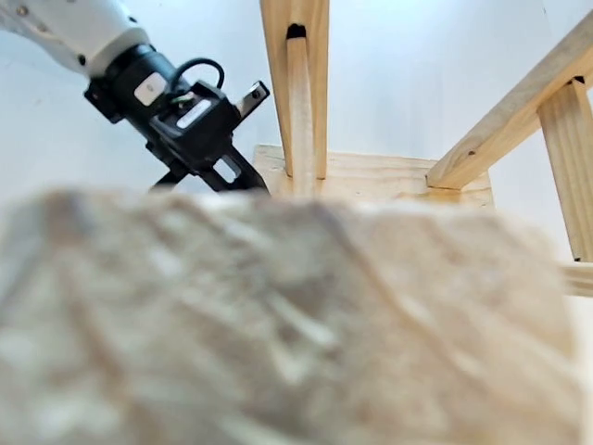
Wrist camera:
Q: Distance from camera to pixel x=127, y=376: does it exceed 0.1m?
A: nope
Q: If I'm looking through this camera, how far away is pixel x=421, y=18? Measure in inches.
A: 13.1
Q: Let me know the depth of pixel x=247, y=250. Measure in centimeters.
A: 9.4
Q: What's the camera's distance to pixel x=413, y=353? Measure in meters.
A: 0.086
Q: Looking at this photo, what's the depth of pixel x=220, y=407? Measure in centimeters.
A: 6.3
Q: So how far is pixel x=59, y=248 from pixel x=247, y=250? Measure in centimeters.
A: 7.4
